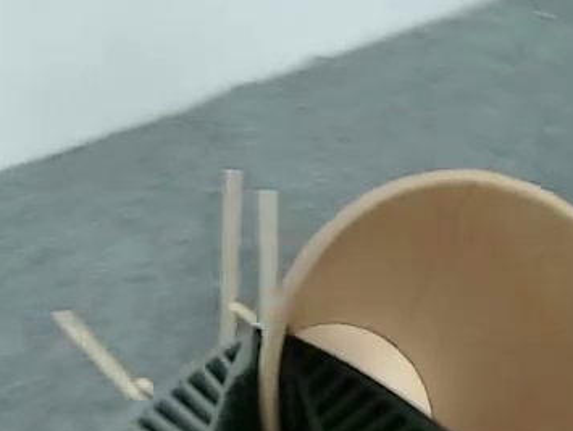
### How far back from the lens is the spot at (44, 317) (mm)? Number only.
446

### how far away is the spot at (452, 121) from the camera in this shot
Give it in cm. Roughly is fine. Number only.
57

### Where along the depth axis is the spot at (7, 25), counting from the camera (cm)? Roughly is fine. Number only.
50

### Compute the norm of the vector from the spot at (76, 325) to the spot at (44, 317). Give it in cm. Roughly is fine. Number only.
2

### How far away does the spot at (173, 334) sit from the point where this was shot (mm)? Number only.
442

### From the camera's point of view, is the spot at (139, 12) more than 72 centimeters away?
No.

